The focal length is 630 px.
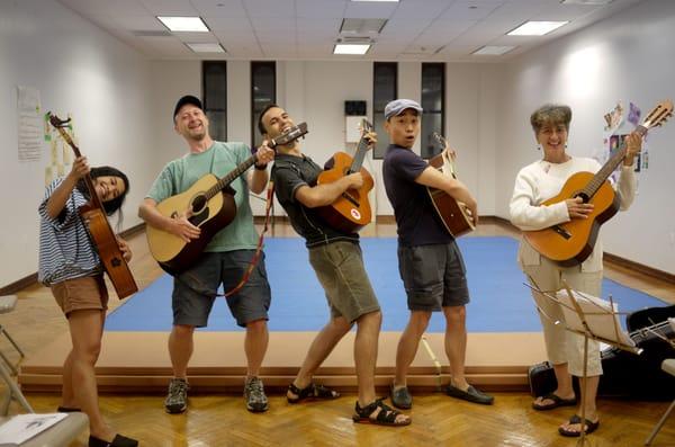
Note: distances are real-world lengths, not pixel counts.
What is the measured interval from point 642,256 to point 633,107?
1.75 m

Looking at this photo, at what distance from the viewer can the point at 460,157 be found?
13.0m

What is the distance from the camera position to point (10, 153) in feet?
20.6

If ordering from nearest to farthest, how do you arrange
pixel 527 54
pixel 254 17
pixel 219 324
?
1. pixel 219 324
2. pixel 254 17
3. pixel 527 54

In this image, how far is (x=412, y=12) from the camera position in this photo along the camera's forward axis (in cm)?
802

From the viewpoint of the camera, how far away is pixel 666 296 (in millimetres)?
6055

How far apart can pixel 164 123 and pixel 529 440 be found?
11017mm

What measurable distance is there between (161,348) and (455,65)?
34.0 ft

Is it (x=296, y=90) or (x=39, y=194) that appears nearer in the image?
(x=39, y=194)

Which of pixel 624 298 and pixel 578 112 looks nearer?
pixel 624 298

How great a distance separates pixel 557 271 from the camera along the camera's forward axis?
121 inches

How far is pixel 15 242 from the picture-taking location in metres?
6.43

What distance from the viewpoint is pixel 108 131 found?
376 inches

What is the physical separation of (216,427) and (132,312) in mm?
2622

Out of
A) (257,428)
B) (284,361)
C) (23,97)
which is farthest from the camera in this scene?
(23,97)

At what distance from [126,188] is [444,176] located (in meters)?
1.53

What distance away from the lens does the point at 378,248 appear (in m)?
9.05

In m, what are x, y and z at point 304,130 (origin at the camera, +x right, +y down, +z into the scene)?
(-0.16, -0.45, 3.06)

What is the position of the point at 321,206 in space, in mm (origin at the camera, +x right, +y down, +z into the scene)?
(-77, -80, 2996)

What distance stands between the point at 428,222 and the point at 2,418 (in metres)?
2.01

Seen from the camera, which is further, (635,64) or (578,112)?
(578,112)

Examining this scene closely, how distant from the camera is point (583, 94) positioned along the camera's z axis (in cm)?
887

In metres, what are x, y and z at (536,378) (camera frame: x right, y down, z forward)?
(1.07, 0.84, 3.40)
